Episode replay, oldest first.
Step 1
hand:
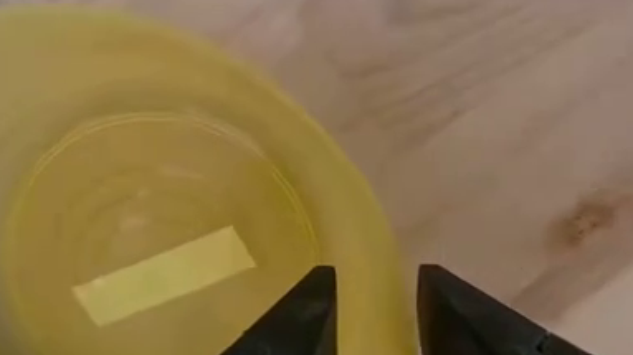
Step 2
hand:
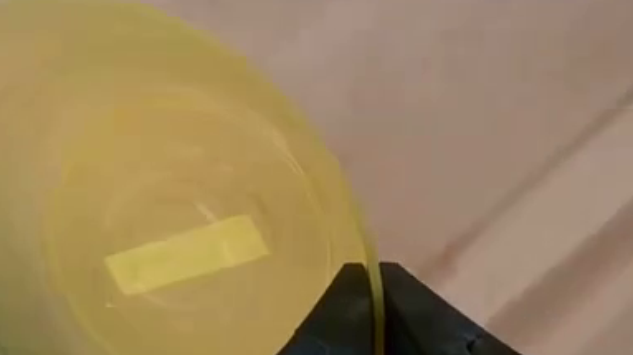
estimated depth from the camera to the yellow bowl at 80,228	6 inches.
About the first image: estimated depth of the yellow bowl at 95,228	6 inches.
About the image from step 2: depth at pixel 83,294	6 inches.
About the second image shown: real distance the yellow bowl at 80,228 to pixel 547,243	10 inches.
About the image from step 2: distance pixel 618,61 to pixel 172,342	11 inches.
